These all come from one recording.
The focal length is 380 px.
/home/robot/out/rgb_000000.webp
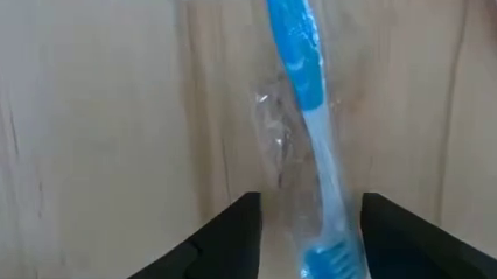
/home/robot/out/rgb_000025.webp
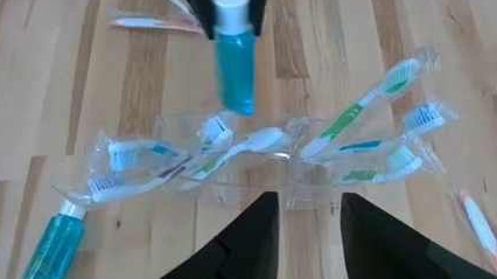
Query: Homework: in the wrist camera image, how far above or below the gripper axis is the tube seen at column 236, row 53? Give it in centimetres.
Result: 2.6 up
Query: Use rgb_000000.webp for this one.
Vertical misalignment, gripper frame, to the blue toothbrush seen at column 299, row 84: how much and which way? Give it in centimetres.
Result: 3.3 up
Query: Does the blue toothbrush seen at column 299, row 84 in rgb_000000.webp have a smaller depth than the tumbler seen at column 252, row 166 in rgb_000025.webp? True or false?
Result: true
